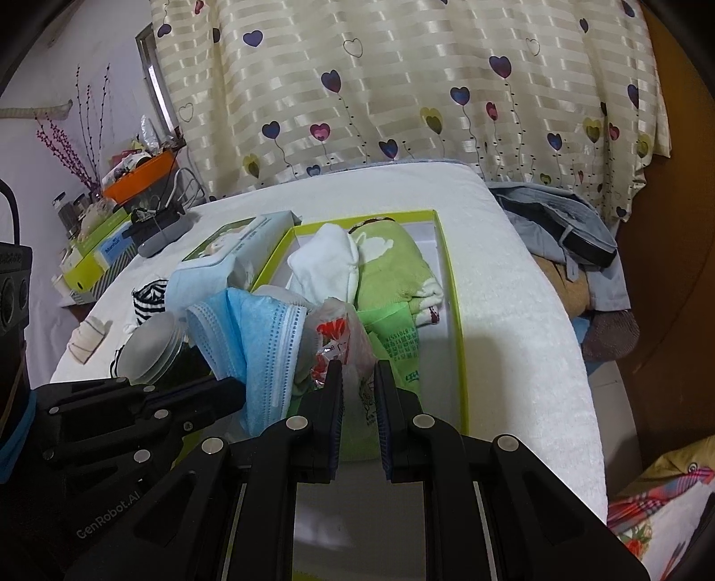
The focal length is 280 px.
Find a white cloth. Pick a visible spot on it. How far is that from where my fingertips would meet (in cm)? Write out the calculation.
Where the fingertips would meet: at (357, 375), depth ≈ 12.9 cm
White cloth: at (324, 265), depth ≈ 18.9 cm
Forward = object depth − fingertip depth = 18.9 − 12.9 = 6.0 cm
Right of the fingertips ≈ -2.3 cm
Down from the fingertips ≈ -6.0 cm
Distance = √(forward² + right² + down²) = √(6.0² + (-2.3)² + (-6.0)²) = 8.8 cm
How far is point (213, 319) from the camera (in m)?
0.12
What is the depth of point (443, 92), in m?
0.48
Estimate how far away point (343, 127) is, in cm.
60.1
